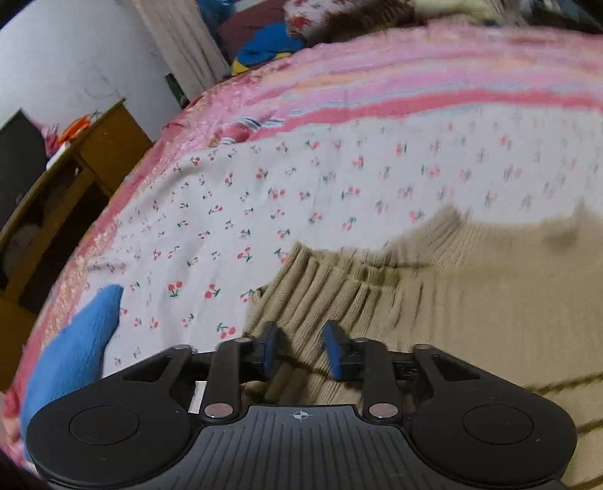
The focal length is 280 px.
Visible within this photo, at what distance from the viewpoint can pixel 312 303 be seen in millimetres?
141

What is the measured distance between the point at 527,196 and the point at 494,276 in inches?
3.75

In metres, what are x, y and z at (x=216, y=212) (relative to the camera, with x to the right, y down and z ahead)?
(-0.097, -0.055, 0.305)

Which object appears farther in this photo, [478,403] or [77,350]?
[77,350]

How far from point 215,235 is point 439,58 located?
0.485 meters

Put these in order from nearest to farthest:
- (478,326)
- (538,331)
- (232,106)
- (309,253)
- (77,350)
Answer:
(538,331) → (478,326) → (309,253) → (77,350) → (232,106)

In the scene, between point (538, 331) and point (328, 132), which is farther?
point (328, 132)

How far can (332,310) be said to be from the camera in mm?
137

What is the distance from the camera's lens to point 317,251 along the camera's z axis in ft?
0.535

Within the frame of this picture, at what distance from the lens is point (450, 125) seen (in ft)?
0.799

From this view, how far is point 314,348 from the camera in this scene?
12.5 centimetres

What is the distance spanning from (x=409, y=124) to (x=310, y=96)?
22.5 cm

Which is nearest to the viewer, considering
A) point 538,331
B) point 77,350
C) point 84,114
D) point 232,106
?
point 538,331

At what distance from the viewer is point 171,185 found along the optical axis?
14.13 inches

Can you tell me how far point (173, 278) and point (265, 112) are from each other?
13.88 inches

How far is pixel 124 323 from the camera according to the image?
0.812 ft

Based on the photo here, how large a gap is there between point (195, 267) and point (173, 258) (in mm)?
31

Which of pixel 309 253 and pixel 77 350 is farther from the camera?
pixel 77 350

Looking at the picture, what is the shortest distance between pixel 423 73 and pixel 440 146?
226 mm

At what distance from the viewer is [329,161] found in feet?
0.928

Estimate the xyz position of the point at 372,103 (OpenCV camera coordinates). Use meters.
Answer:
(0.095, -0.215, 0.333)

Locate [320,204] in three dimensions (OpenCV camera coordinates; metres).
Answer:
(0.016, -0.051, 0.253)

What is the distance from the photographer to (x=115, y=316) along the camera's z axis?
0.262 m
